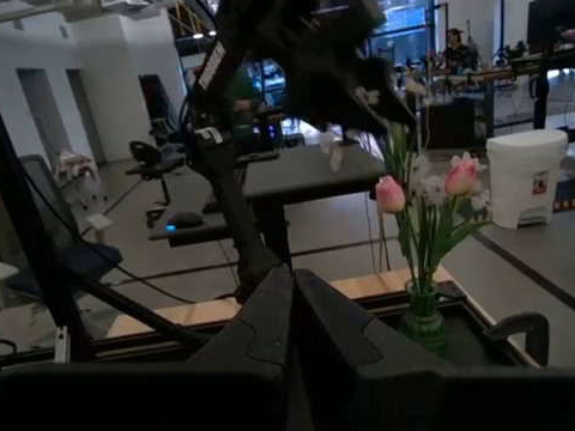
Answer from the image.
### If I add a logo on one half, which half keeps it off the green vase, left or right?
left

### Which vertical line of a 3x3 composition grid lies farther from the white bin at pixel <527, 174>: left or right?
left

### Would the test x > width / 2 evaluate to true for the green vase?
yes

